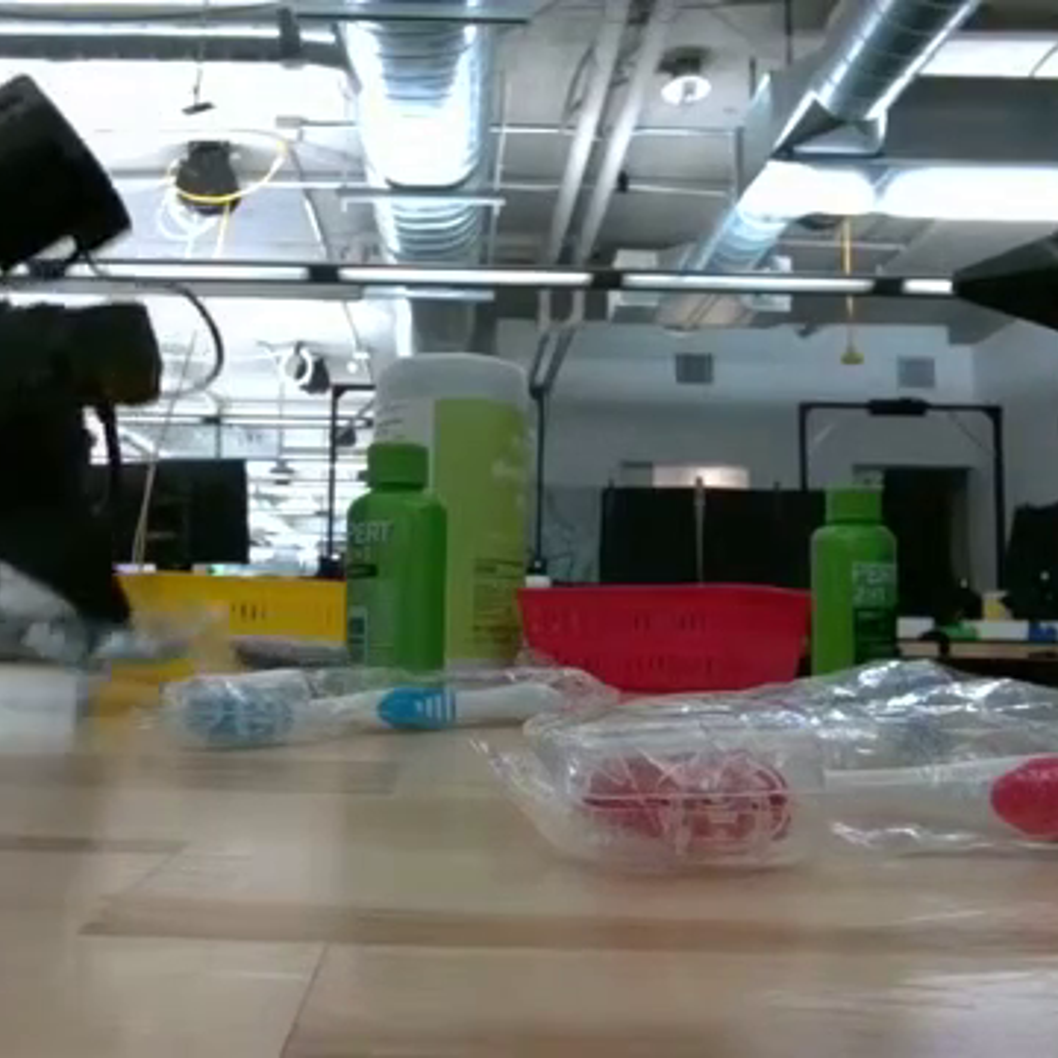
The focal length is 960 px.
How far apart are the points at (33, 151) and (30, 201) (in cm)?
2.0
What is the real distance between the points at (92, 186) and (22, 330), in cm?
11.5
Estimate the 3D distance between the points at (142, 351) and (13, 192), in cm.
8.1
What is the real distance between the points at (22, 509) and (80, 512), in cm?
2.2
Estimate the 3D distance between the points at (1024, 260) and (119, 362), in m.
0.383
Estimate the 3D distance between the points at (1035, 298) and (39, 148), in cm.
41.8
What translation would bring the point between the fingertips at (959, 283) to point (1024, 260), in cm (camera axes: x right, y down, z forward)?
2.1, -0.7, -1.1
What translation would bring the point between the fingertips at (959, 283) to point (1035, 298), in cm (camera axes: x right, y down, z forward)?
2.5, 0.9, -1.3
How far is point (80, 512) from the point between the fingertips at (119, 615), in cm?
4.6
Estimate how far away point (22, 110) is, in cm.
40.2
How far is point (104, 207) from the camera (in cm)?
42.7
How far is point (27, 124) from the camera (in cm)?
39.9
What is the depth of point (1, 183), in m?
0.397
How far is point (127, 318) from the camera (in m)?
0.419
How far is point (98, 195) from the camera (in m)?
0.419
